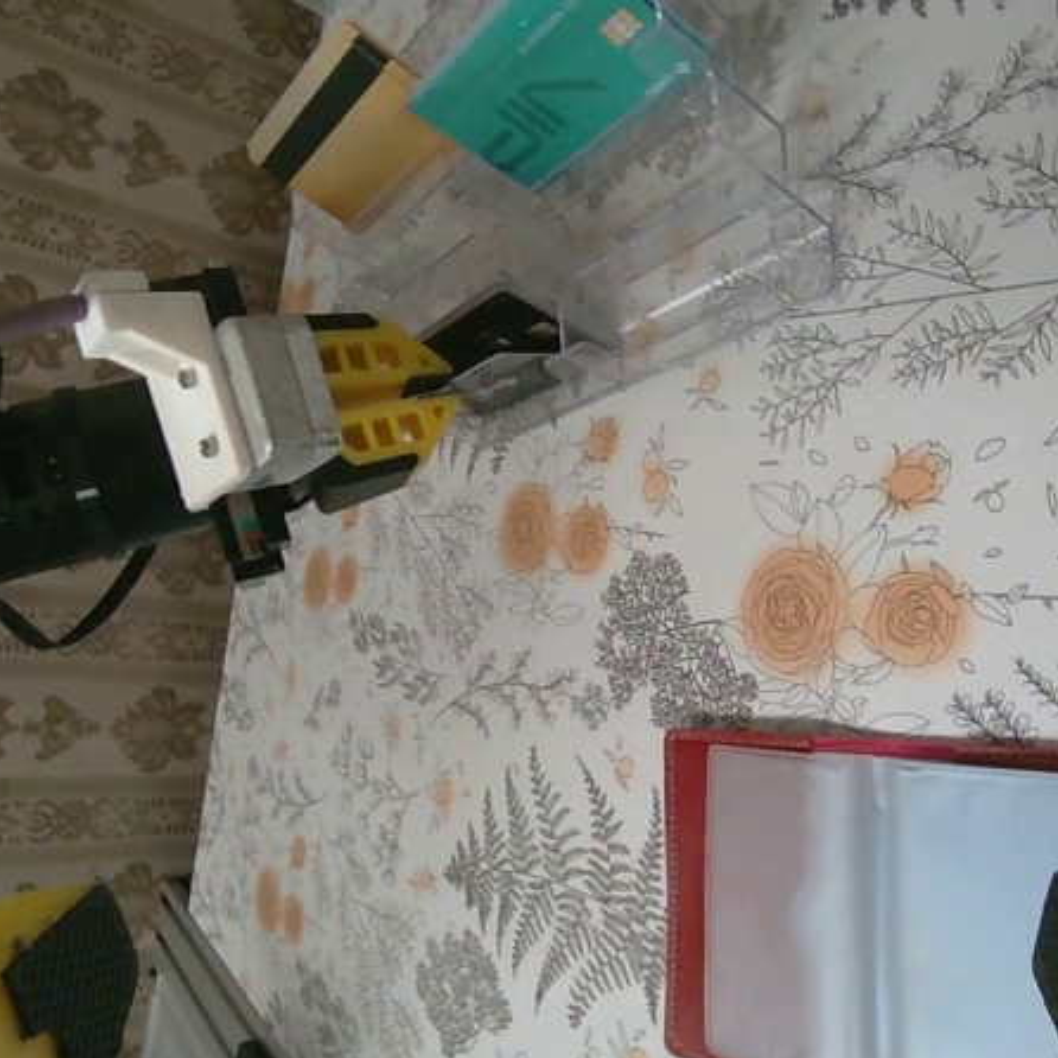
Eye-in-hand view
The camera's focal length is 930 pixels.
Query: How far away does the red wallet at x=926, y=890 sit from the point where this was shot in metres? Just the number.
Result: 0.234
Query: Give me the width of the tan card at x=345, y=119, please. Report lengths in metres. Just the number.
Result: 0.055
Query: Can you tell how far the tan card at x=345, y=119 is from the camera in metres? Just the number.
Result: 0.342
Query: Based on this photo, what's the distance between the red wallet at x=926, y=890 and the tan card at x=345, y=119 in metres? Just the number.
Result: 0.323
